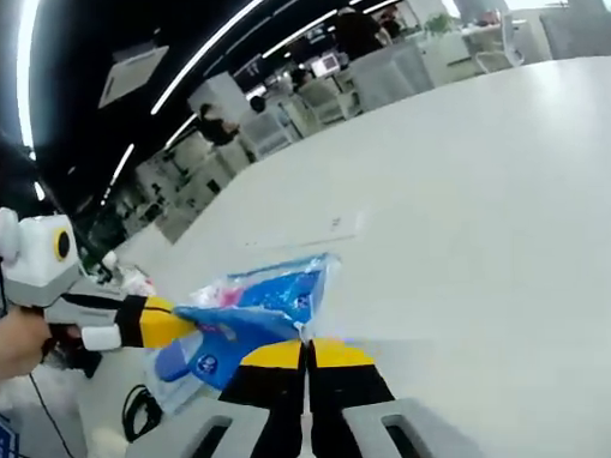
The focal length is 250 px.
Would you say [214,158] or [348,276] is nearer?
[348,276]

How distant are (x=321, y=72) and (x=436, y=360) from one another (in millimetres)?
3500

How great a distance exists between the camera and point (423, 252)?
24.3 centimetres

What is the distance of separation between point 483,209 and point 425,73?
3.935 feet

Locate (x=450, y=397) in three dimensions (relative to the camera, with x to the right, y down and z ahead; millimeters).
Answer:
(101, 117, 125)

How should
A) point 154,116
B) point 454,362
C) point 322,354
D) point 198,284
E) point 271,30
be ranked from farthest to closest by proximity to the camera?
point 154,116 → point 271,30 → point 198,284 → point 454,362 → point 322,354

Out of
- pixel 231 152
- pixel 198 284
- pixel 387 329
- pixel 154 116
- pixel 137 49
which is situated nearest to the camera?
pixel 387 329

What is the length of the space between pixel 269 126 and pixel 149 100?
9.975 ft

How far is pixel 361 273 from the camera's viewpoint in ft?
0.89

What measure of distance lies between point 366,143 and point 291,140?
2566 millimetres

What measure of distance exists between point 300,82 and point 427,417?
9.498 feet

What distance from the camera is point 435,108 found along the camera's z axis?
1.673ft

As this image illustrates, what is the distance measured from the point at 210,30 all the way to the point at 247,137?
218.1 cm

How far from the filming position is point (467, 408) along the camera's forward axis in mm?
111

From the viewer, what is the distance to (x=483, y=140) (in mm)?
314

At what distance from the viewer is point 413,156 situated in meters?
0.40

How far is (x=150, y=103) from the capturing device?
3.95m

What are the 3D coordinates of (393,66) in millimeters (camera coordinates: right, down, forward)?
(480, -879, 1111)

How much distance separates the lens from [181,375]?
0.859ft

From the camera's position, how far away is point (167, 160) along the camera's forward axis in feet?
15.54

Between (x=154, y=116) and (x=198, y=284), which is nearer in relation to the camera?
(x=198, y=284)

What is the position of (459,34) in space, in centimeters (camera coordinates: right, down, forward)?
(186.4, -232.4, 192.5)

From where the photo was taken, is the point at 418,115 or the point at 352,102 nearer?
the point at 418,115
